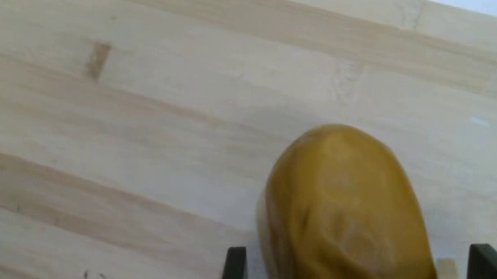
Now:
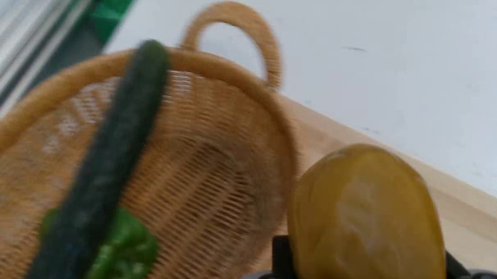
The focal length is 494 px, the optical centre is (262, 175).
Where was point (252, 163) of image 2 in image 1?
out of view
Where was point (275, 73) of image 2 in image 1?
out of view
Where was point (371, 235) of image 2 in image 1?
moved
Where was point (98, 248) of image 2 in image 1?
out of view
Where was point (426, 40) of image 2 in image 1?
out of view
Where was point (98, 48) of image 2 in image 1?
out of view
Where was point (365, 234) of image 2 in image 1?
moved
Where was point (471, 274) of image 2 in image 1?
on the gripper
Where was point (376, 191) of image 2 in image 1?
moved
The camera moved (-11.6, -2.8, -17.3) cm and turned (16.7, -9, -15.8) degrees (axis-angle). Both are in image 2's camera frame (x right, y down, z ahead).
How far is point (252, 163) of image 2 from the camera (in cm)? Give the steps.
In image 1: out of view, so can't triangulate
Depth by eye ~ 46.4 cm
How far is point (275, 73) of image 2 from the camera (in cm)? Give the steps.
In image 1: out of view, so can't triangulate
Depth by eye ~ 41.6 cm
